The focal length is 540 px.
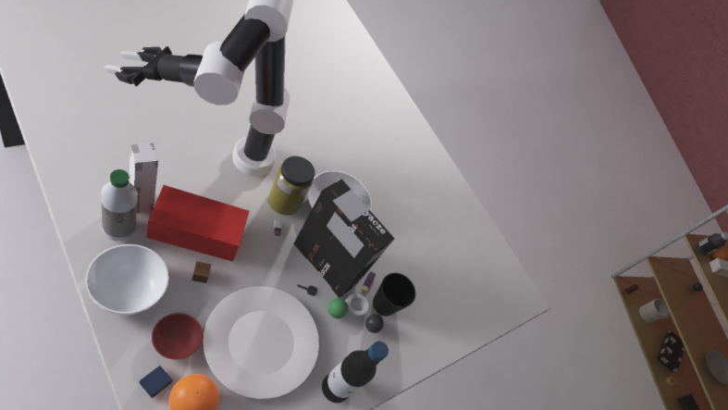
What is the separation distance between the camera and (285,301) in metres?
1.115

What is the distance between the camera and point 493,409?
1967mm

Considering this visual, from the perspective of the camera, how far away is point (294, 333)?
109.3cm

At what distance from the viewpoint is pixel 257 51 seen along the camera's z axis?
950 mm

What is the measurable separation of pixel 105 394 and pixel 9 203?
2.292 ft

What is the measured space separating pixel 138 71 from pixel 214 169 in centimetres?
29.5

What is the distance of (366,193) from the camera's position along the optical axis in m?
1.318

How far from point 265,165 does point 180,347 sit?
45.0 centimetres

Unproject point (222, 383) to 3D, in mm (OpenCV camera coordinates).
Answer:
(-260, 328, 998)

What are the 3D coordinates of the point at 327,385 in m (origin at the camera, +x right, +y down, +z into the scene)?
(-0.068, 0.344, 1.028)

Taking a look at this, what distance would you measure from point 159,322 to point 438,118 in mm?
2011

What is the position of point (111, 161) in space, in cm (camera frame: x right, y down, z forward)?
(-53.3, -9.2, 116.0)

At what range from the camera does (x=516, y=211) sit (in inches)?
101.56

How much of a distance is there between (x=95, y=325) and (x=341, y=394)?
46.0 cm

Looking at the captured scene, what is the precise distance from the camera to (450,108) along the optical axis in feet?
9.229

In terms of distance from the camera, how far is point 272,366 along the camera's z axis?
104.3cm

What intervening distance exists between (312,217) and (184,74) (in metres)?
0.360

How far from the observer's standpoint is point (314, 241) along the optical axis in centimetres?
114.2
